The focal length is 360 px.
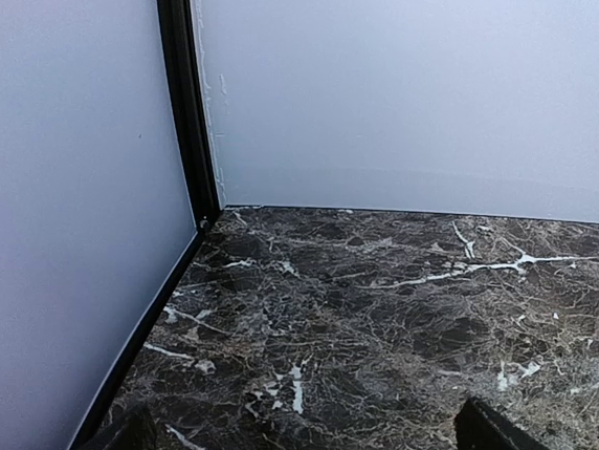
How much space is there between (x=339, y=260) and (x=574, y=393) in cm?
24.5

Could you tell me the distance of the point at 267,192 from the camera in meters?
0.480

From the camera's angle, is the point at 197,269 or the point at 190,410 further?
the point at 197,269

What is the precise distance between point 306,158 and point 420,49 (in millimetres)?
193

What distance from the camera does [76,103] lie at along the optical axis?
0.815 feet

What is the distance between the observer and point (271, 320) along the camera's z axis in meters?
0.286

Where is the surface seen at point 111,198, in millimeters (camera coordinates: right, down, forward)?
(-173, -25, 301)

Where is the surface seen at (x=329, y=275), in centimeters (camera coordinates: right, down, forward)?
(2.8, 4.7, 33.1)

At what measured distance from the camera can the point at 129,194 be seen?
12.97 inches

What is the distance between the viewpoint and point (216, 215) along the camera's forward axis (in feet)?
1.596

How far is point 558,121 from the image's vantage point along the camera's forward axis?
0.357 metres

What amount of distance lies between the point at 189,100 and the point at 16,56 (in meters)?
0.241

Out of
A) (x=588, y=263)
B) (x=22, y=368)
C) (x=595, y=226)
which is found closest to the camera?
(x=22, y=368)

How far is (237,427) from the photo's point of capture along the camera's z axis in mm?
203

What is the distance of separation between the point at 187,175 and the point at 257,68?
163 mm

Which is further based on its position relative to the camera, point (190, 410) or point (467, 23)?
point (467, 23)

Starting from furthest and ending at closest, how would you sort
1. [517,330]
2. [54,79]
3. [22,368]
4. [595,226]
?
[595,226]
[517,330]
[54,79]
[22,368]

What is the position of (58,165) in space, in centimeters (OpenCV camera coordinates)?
(-18.5, -4.7, 23.1)

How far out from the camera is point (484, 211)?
0.438 m

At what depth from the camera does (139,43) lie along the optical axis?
0.331m

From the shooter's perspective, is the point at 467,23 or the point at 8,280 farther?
the point at 467,23

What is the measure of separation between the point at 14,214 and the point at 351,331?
262 mm

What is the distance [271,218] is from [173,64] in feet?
0.733
